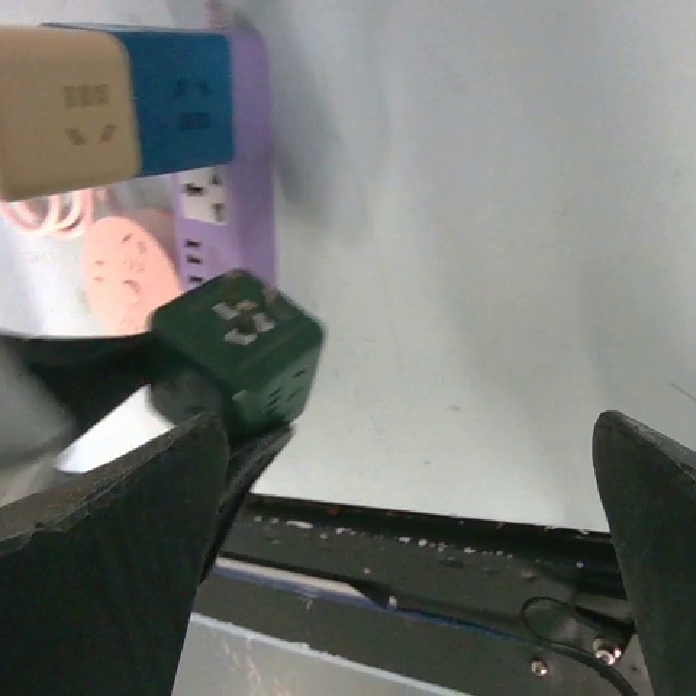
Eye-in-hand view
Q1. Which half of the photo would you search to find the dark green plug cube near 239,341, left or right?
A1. left

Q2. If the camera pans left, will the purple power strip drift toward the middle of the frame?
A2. yes

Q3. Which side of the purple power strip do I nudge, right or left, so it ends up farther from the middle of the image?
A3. right

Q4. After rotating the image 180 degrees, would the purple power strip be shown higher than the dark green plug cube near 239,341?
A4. no

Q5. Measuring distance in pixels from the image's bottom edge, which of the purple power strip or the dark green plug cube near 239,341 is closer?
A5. the dark green plug cube

